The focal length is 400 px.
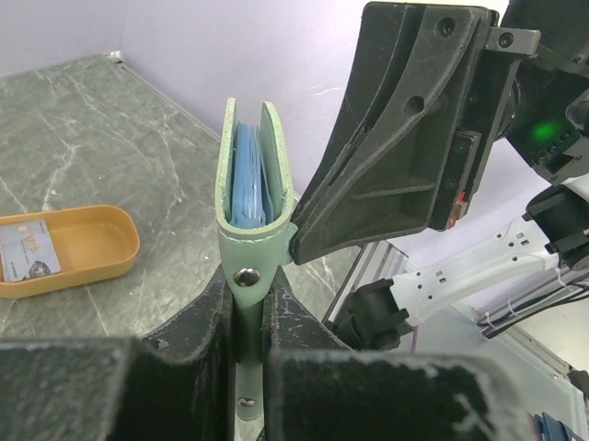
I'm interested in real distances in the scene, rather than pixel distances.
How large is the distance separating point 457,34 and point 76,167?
0.633m

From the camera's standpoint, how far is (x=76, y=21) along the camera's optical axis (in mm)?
743

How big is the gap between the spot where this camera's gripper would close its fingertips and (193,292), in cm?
46.6

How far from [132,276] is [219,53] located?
489mm

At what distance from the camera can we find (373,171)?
0.176 metres

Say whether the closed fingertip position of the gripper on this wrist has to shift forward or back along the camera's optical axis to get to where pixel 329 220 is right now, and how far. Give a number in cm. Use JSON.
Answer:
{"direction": "forward", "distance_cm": 1.9}

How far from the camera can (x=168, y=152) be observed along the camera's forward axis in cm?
74.8

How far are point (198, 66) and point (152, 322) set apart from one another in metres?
0.557

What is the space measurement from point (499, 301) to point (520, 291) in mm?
49

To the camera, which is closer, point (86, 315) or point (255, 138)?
point (255, 138)

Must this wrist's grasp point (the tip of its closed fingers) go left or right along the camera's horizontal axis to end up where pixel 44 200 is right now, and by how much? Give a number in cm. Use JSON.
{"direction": "left", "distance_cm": 35.7}

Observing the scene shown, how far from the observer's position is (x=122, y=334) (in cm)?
50.0

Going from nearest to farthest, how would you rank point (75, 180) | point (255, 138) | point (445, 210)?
point (255, 138)
point (445, 210)
point (75, 180)

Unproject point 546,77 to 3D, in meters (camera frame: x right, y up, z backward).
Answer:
(0.152, 0.086, -0.246)

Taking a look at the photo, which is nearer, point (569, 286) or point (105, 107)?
point (569, 286)

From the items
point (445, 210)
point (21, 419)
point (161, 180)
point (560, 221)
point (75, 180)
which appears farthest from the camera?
point (161, 180)

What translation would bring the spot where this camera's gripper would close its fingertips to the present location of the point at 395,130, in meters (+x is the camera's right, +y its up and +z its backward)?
(0.055, 0.055, -0.017)

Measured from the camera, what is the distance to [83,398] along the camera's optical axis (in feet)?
0.101

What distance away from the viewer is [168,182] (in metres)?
0.701

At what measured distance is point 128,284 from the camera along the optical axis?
54.7cm

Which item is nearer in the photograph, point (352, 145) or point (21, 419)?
point (21, 419)

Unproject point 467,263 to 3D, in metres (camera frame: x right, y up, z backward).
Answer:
(0.217, -0.054, -0.513)

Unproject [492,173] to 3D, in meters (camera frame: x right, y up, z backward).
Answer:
(0.339, 0.081, -0.698)

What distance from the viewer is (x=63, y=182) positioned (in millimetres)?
603

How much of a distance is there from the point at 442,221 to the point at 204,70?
755 millimetres

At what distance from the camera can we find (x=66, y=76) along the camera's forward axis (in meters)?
0.754

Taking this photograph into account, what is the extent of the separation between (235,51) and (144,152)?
271 millimetres
